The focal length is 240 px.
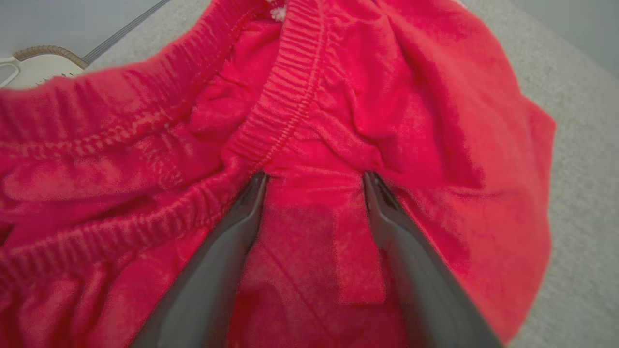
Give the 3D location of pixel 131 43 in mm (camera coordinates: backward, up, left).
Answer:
(-111, 60, 88)

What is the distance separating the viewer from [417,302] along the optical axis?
0.061m

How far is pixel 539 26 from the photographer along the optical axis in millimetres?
118

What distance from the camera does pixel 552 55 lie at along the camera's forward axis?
0.112 metres

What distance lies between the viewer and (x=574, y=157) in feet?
0.313

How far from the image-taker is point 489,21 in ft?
0.378

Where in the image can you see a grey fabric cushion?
(581, 144)

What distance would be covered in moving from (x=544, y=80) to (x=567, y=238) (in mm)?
72

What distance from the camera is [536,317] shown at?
0.077m

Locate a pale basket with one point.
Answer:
(34, 67)

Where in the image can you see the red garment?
[435, 97]

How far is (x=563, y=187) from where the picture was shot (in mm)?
91

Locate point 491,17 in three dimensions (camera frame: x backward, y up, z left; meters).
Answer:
(-0.116, 0.076, -0.093)

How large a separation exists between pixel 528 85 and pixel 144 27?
18.7cm

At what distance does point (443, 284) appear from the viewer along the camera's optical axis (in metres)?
0.061
